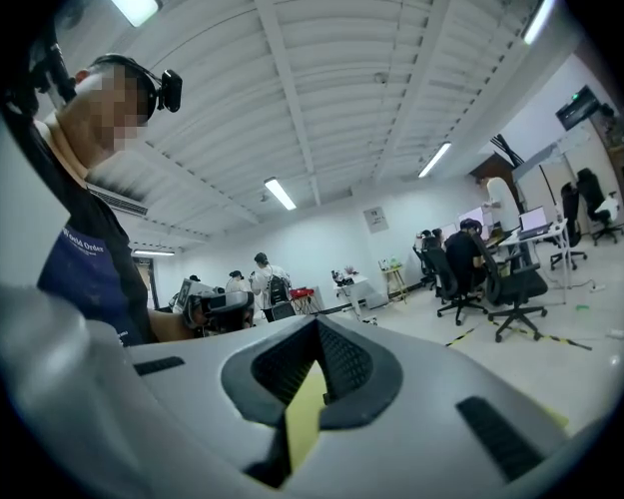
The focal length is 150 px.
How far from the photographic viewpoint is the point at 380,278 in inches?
128.86

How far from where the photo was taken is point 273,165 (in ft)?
7.372

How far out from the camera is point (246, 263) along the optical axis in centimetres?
394.1

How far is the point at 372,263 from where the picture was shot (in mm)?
3332

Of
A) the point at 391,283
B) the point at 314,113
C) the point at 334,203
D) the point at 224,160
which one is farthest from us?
the point at 334,203

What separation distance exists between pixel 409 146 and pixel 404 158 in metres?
0.351

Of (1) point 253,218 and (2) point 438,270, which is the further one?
(1) point 253,218

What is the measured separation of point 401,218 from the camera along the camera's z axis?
3.323 metres

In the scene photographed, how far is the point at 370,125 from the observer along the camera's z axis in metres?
1.770

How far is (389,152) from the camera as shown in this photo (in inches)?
88.57

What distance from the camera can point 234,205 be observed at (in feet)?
9.612

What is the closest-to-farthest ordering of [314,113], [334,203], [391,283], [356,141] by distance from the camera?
1. [314,113]
2. [356,141]
3. [391,283]
4. [334,203]

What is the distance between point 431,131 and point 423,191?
1.725 metres

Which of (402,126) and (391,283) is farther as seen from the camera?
(391,283)

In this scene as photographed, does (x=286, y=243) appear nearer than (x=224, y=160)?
No

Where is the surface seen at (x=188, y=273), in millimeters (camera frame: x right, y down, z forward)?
(-4129, 849, 4211)

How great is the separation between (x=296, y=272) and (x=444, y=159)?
489.8cm

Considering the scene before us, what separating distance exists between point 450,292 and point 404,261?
196.0cm

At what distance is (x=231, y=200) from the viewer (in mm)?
2814

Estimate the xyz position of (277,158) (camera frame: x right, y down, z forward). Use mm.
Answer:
(-559, -1436, 2115)

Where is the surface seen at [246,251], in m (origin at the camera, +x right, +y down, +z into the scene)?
(-1.823, 0.077, 3.984)

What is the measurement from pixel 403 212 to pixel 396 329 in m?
2.774

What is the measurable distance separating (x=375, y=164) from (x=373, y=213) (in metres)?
1.145
